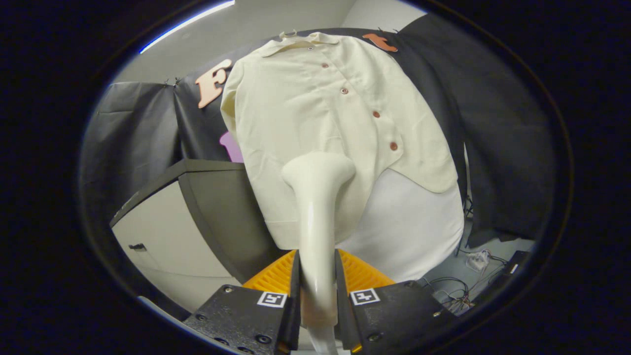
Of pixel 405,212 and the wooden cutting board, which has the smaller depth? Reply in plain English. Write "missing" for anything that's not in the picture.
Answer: missing
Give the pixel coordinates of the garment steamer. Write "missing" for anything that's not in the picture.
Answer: 316,207
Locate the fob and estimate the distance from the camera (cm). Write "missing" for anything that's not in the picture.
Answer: missing
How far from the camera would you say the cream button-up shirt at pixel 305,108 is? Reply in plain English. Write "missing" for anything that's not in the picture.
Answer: Around 25.9 centimetres.
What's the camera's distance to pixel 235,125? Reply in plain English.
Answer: It's about 28.3 centimetres away.
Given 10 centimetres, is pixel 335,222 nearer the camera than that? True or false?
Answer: False
